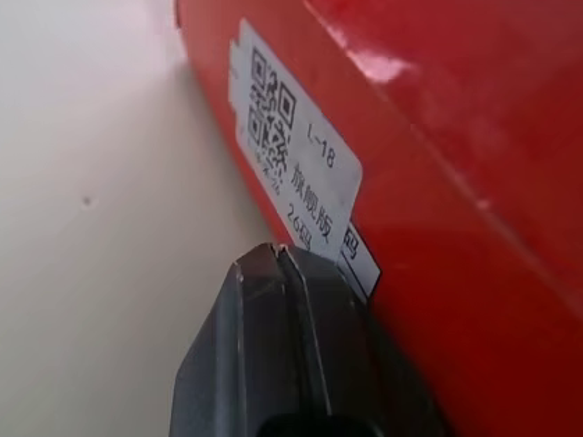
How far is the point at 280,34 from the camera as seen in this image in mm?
84

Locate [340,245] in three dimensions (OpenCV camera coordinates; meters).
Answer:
(0.007, 0.004, 0.083)

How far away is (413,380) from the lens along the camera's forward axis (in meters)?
0.069

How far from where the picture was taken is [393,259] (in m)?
0.073

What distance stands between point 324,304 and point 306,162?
2.4 centimetres

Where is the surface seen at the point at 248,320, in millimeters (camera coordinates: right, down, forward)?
(-6, 13, 69)

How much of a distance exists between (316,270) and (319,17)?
34mm

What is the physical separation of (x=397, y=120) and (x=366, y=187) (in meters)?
0.011

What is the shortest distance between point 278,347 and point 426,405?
19 mm

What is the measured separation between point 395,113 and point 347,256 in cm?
2.4

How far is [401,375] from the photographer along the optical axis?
68mm

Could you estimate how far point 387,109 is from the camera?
6.8cm

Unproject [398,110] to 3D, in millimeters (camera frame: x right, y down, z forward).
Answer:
(12, -13, 66)

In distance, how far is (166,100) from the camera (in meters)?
0.137

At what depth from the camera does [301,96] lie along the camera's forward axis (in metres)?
0.083

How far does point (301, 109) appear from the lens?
8.4 centimetres

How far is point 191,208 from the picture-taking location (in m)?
0.119
